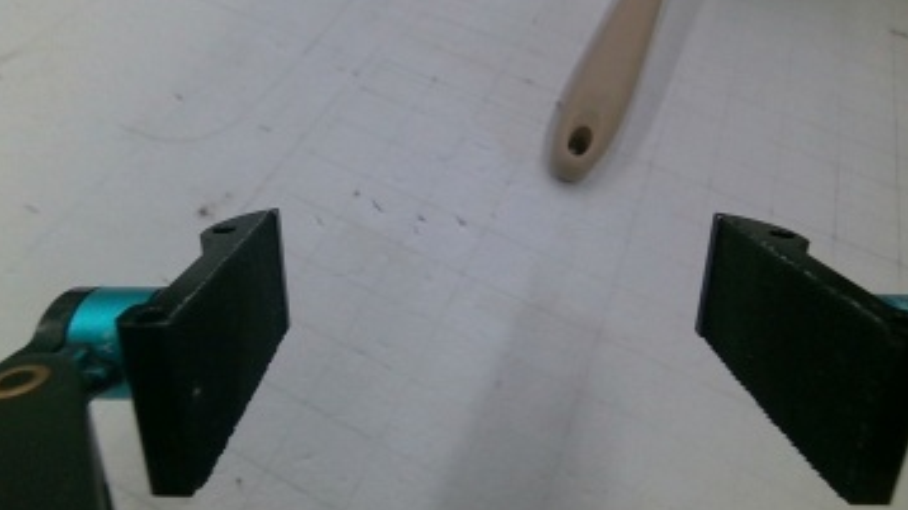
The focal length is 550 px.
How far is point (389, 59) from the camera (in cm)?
23.9
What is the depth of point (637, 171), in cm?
21.6
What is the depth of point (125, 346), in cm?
6.6
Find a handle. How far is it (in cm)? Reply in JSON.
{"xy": [594, 105], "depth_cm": 21.2}
